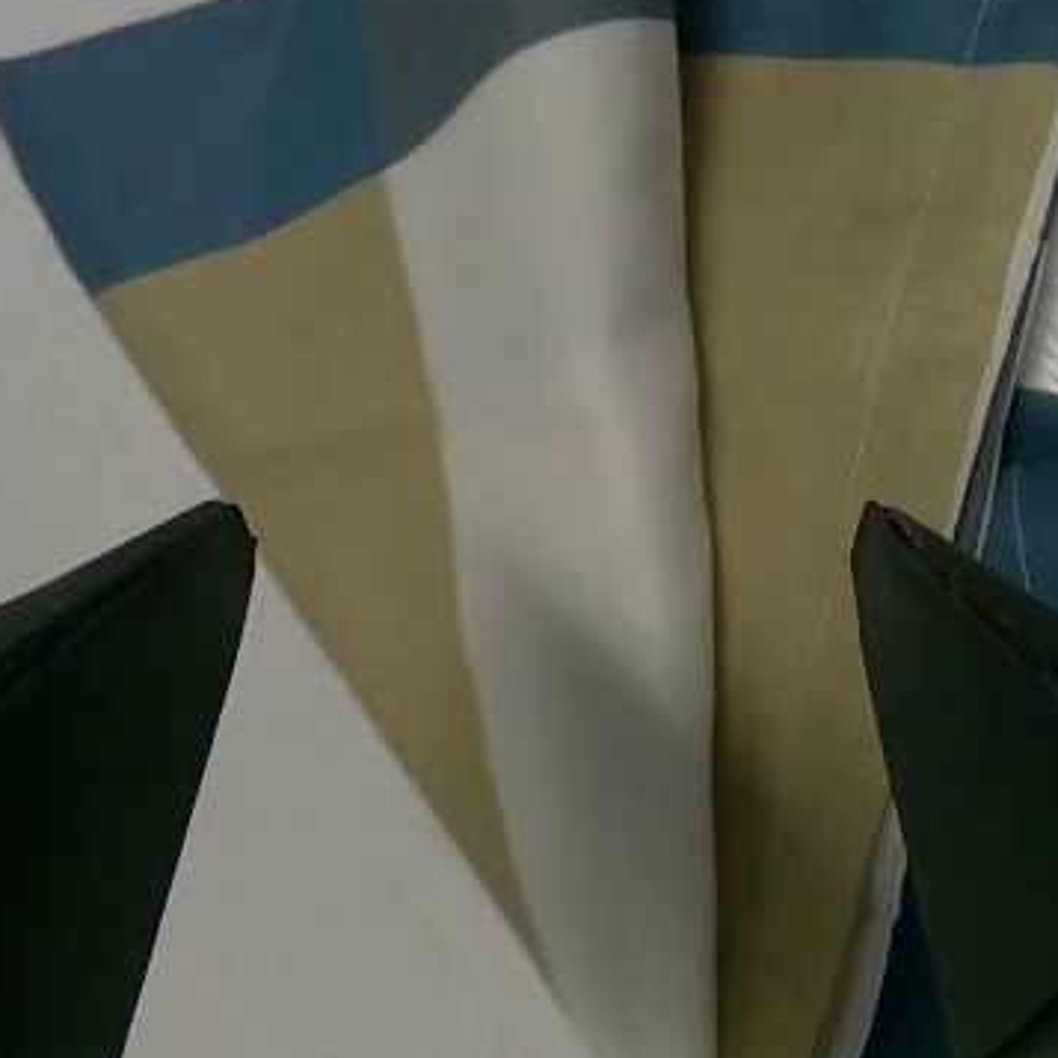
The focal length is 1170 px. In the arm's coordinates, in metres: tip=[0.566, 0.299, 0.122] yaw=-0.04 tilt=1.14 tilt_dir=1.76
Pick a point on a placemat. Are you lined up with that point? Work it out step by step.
Placemat: pixel (600, 354)
Where the gripper would land if it went straight down: (730, 563)
Offset right in the image ≈ -0.020 m
Offset up in the image ≈ 0.037 m
Image right, in the arm's axes = (cos(yaw), sin(yaw)) = (cos(-0.04), sin(-0.04)) = (0.999, -0.040)
Image up, in the arm's axes = (-sin(yaw), cos(yaw)) = (0.040, 0.999)
Move = offset right × image right + offset up × image up = -0.020 × (0.999, -0.040) + 0.037 × (0.040, 0.999) = (-0.019, 0.038) m
Goal = tip + move = (0.566, 0.299) + (-0.019, 0.038) = (0.547, 0.337) m
Length of the move = √((-0.019)² + 0.038²) = 0.042 m
Lined up (within 0.02 m)? 0.042 ≥ 0.02, so no
